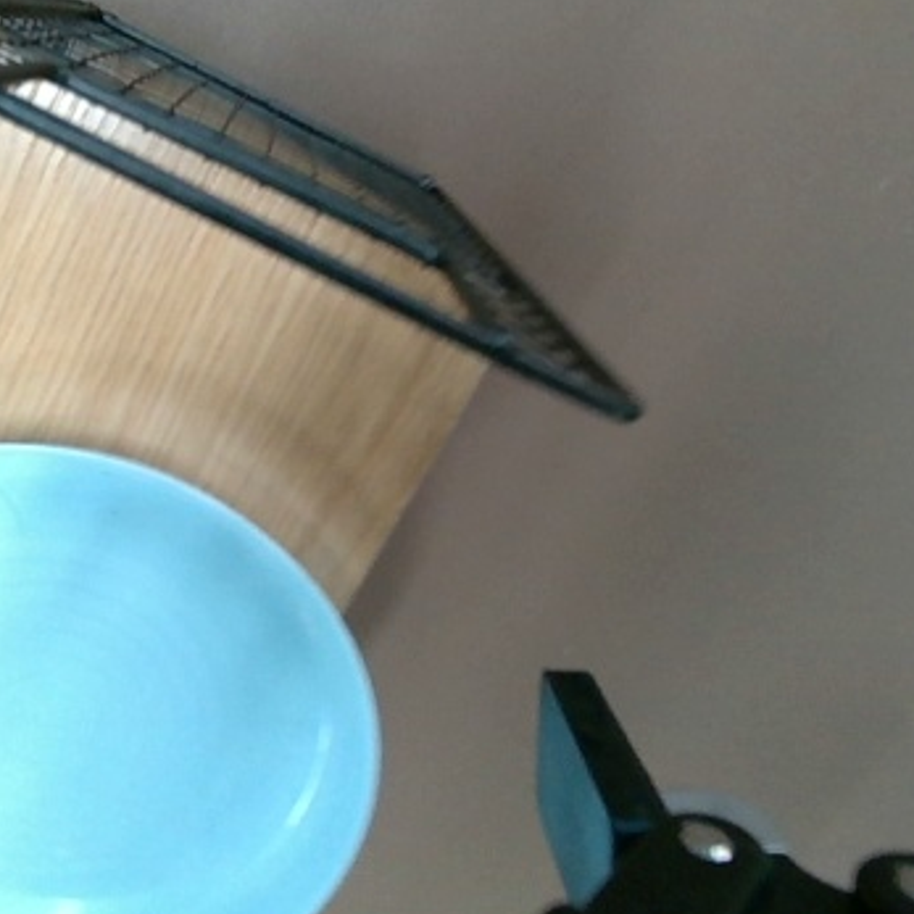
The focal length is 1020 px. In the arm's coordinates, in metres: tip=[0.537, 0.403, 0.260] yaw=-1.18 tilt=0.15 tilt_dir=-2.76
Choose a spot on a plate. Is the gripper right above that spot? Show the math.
Plate: pixel (22, 691)
Where the gripper would land: (272, 442)
Error right in the image ≈ -0.070 m
Error up in the image ≈ -0.070 m
Image right, in the arm's axes = (cos(yaw), sin(yaw)) = (cos(-1.18), sin(-1.18)) = (0.381, -0.925)
Image up, in the arm's axes = (-sin(yaw), cos(yaw)) = (0.925, 0.381)
Move = error right × image right + error up × image up = -0.070 × (0.381, -0.925) + (-0.070) × (0.925, 0.381) = (-0.091, 0.038) m
New position = tip + move = (0.537, 0.403) + (-0.091, 0.038) = (0.446, 0.441) m
Length of the move = √((-0.091)² + 0.038²) = 0.099 m
Lined up (within 0.02 m)? 0.099 ≥ 0.02, so no
